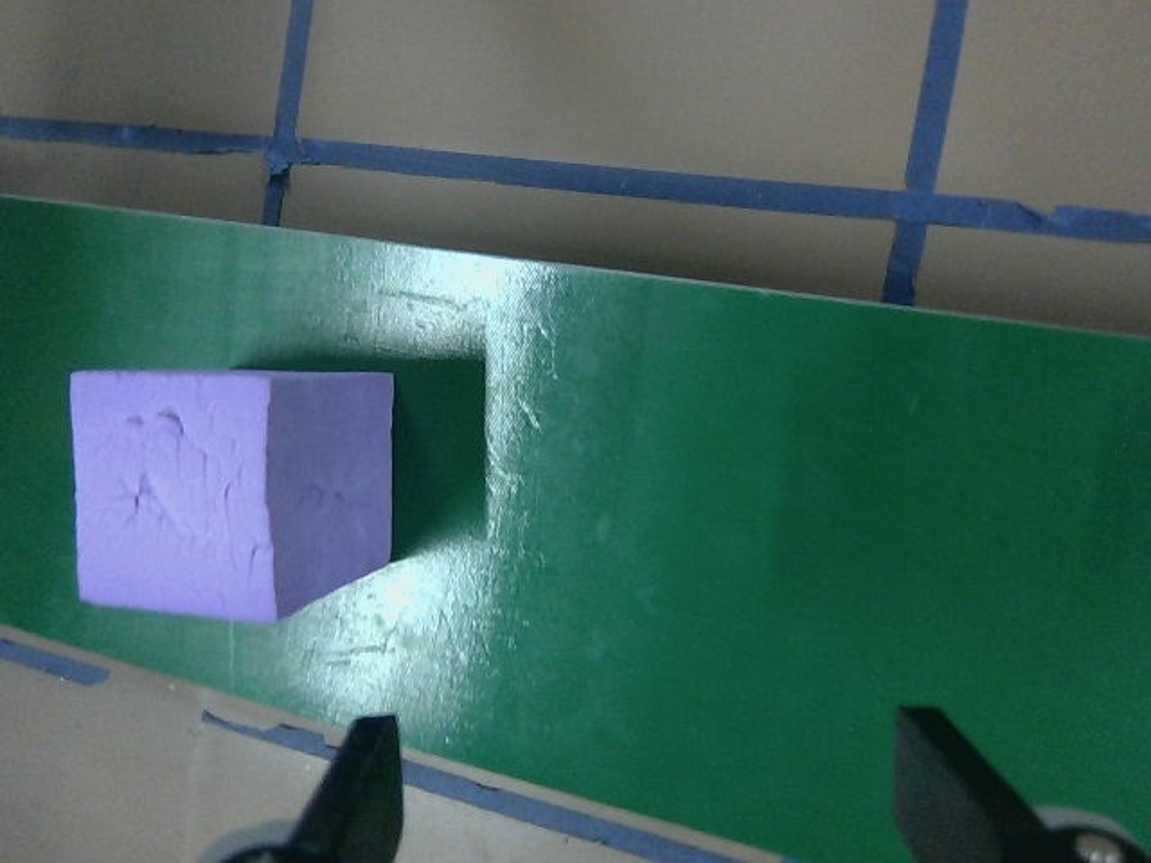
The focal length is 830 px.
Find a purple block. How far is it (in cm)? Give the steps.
Position in the image: (234, 489)
Edge pixels: (228, 618), (232, 372)
Size in pixels = sqrt((232 - 228)^2 + (618 - 372)^2) = 246 px
Real size ≈ 5.9 cm
Distance = focal length * real size / size in pixels = 830 * 5.9 / 246 = 19.9 cm
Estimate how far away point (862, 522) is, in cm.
20.9
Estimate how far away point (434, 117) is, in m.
0.312
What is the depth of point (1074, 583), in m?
0.199
